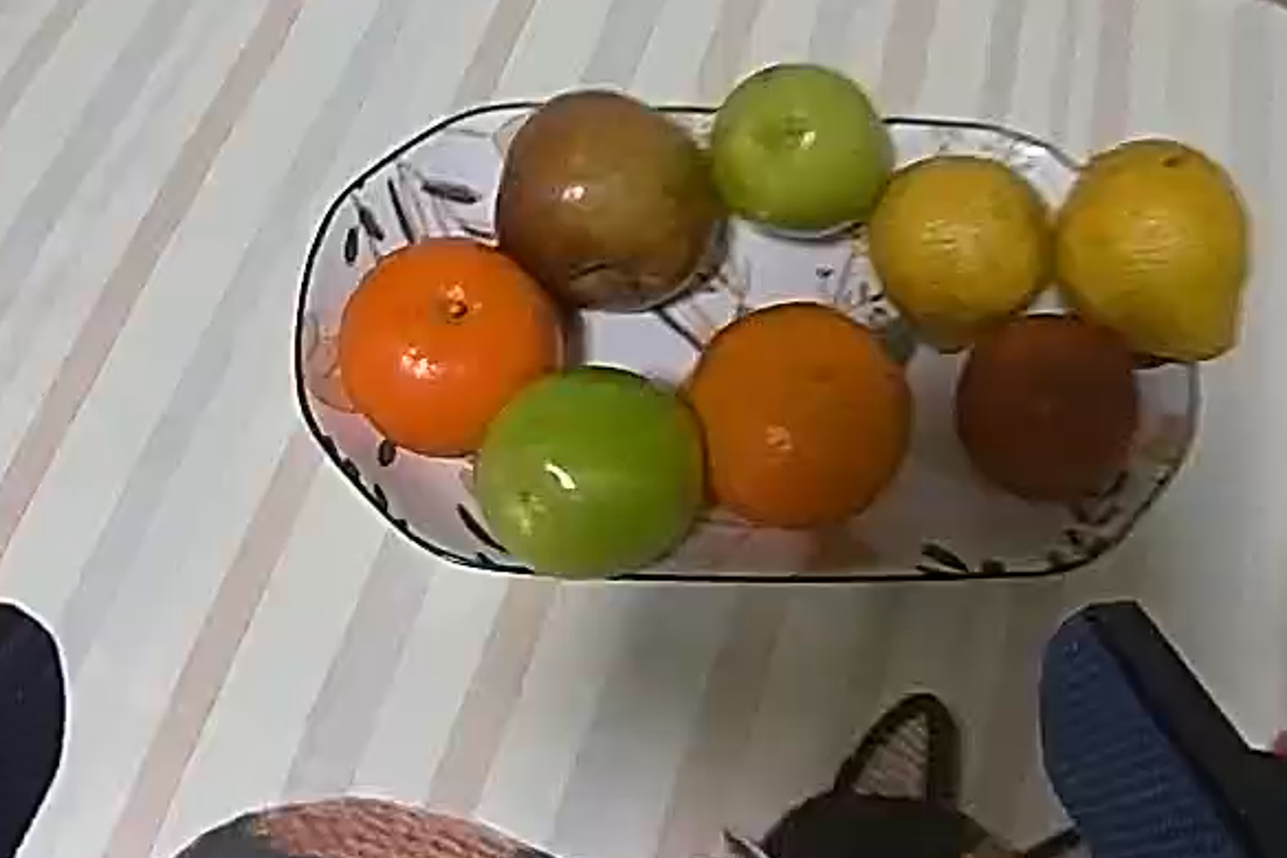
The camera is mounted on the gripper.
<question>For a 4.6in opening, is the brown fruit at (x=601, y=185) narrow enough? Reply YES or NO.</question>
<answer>YES</answer>
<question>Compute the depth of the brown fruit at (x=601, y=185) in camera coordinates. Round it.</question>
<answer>I'd say 15in.</answer>
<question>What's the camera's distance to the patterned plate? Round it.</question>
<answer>15in.</answer>
